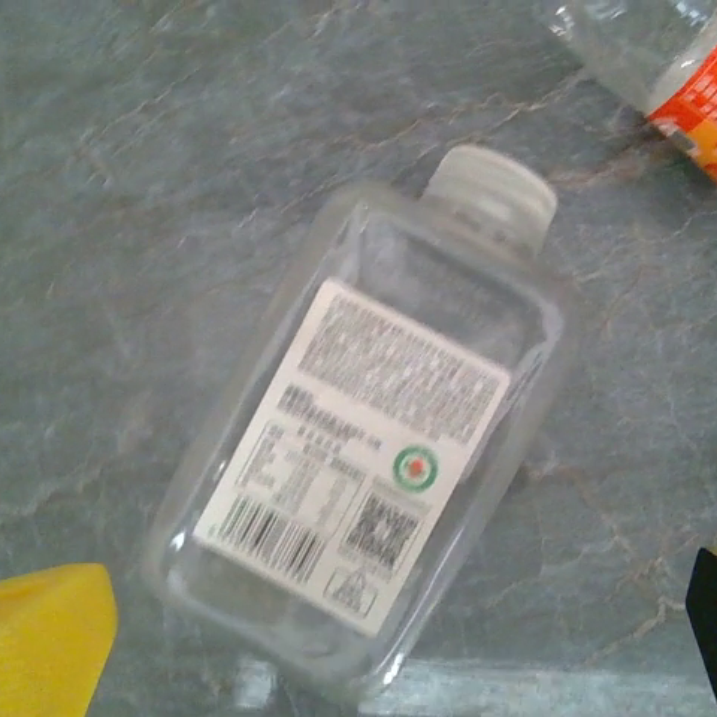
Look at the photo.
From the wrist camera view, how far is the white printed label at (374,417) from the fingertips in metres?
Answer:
0.076 metres.
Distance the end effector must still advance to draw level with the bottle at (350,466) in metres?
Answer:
0.068 metres.
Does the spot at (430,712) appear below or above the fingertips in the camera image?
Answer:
Below.
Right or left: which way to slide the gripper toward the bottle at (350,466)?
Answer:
Left.
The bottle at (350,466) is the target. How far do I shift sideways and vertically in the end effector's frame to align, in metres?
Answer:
0.014 metres to the left, then 0.028 metres down.
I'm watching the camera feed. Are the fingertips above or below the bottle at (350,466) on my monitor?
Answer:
Below.
